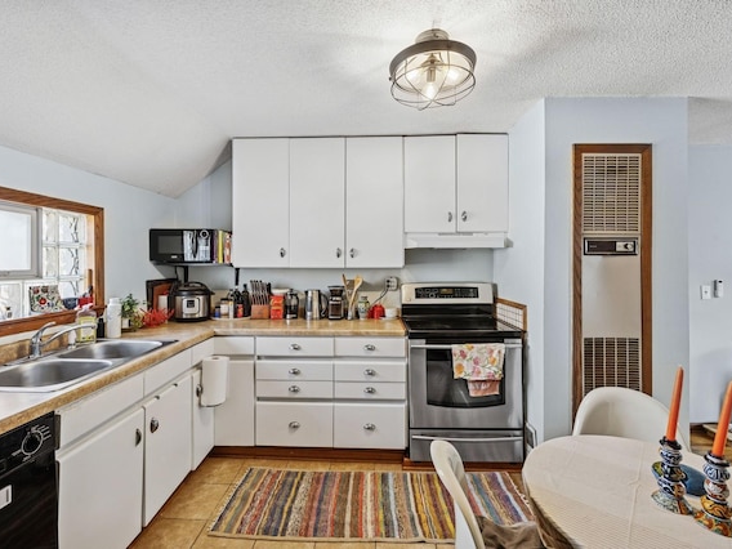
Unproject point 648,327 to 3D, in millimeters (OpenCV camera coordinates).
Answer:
(1617, 306, 2174)

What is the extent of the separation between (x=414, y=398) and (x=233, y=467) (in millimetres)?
1279

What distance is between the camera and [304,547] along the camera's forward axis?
179cm

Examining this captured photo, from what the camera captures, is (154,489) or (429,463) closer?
(154,489)

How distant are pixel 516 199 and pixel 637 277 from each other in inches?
34.7

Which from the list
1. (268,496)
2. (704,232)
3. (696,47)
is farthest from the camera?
(704,232)

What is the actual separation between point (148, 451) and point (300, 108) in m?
2.09

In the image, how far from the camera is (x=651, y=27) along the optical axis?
1575mm

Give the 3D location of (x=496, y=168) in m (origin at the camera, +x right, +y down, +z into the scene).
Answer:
(0.97, -0.79, 2.80)

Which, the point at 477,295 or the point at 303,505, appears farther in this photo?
the point at 477,295

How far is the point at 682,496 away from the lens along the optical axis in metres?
1.02

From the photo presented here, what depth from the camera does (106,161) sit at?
2.30 m

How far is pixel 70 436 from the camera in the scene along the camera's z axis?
4.37 ft

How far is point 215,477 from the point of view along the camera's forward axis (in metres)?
2.35

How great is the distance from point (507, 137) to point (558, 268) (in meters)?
1.15

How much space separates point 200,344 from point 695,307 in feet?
12.3

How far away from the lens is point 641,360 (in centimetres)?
218

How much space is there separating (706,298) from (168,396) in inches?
155

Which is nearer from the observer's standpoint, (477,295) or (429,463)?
(429,463)

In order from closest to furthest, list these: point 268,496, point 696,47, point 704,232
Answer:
point 696,47 → point 268,496 → point 704,232

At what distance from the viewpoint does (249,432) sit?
2549mm

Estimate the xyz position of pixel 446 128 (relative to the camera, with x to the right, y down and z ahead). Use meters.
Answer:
(0.58, -1.06, 2.72)

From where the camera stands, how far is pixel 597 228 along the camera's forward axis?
2171mm
